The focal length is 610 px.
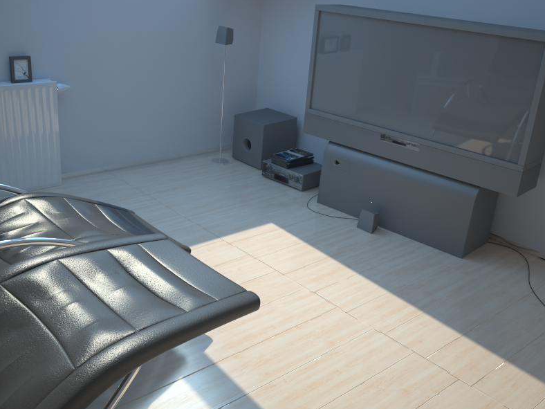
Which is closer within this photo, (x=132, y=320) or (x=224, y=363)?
(x=132, y=320)

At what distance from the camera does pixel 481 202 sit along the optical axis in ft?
13.0

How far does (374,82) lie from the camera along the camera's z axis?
166 inches

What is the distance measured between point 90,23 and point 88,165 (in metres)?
1.11

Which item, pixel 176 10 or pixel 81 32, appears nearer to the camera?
pixel 81 32

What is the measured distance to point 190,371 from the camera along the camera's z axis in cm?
273

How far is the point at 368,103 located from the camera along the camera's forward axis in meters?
4.30

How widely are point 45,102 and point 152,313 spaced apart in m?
3.02

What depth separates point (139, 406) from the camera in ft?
8.19

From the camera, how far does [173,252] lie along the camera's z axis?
2286 millimetres

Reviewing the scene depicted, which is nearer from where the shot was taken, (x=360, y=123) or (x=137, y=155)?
(x=360, y=123)

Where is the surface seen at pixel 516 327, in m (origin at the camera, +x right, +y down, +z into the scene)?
(1.29, 0.65, 3.28)

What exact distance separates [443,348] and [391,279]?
696 millimetres

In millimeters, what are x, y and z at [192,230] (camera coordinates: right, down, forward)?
(-535, 176, 4099)

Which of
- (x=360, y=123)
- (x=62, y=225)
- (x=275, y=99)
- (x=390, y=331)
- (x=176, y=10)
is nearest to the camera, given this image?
(x=62, y=225)

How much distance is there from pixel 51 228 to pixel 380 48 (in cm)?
248

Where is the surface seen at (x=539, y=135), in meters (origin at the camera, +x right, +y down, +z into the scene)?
(1.60, -0.41, 3.69)

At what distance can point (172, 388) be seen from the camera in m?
2.61

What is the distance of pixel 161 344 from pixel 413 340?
1731 millimetres

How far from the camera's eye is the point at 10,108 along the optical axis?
4.22 meters

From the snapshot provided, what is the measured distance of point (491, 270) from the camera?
153 inches

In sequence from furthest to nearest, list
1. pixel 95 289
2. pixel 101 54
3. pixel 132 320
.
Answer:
pixel 101 54, pixel 95 289, pixel 132 320

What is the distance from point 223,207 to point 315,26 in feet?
4.84
